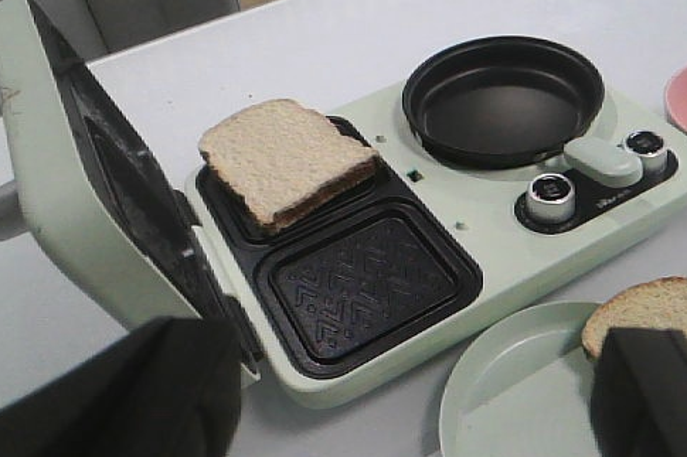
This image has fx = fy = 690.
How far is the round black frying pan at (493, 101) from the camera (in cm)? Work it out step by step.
Actual size ≈ 16.3 cm
Opposite edges: (402, 102), (601, 102)
Apparent size = 601 - 402 = 199 px
Depth = focal length × actual size / apparent size = 690 × 16.3 / 199 = 56.5 cm
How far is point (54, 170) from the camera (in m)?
0.29
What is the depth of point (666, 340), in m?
0.10
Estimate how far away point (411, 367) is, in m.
0.45
